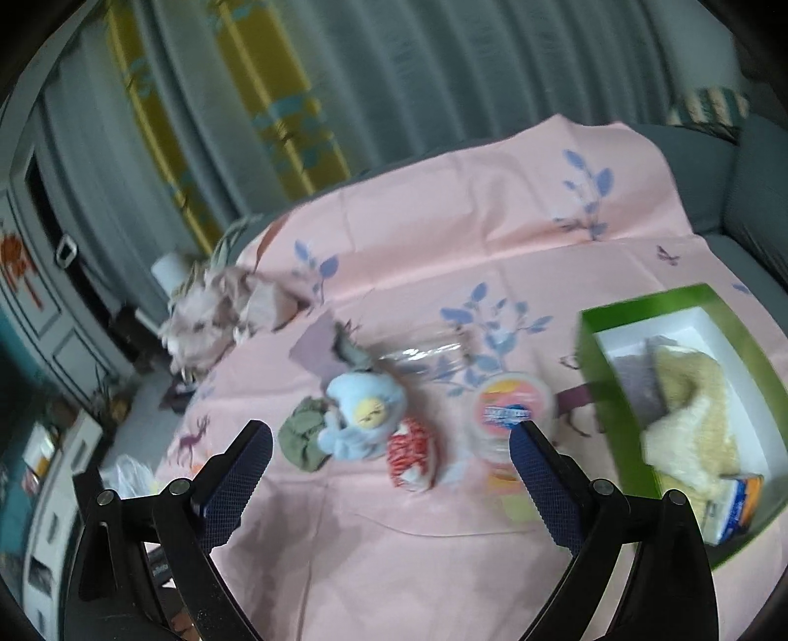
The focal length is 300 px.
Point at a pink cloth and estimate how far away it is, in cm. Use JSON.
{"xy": [332, 552], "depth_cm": 23.9}
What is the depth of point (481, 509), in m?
0.231
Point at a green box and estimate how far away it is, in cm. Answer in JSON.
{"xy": [614, 412], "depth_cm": 20.2}
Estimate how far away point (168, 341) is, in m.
0.560
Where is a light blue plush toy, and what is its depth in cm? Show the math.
Pixel: (370, 401)
Endpoints: (329, 410), (399, 423)
Span in pixels = sqrt((399 - 329)^2 + (423 - 410)^2) = 71 px
Actual span: about 6.6 cm
Depth = focal length * actual span / span in pixels = 300 * 6.6 / 71 = 27.9 cm
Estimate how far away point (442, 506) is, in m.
0.248
